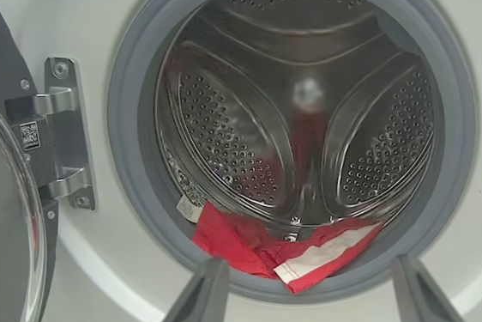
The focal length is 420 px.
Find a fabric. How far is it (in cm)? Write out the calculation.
Location: (231, 235)
Edge pixels: (194, 242), (353, 258)
Apparent span = √((353 − 194)² + (258 − 242)²) = 160 px
Actual span ≈ 14.8 cm
Distance from the camera = focal length × actual span / apparent span = 420 × 14.8 / 160 = 38.9 cm
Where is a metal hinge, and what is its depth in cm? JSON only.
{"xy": [45, 113], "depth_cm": 32.2}
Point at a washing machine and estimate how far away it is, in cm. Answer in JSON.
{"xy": [45, 3], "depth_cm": 30.5}
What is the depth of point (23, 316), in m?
0.238
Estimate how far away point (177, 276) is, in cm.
40.7
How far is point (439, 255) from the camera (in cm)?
37.5
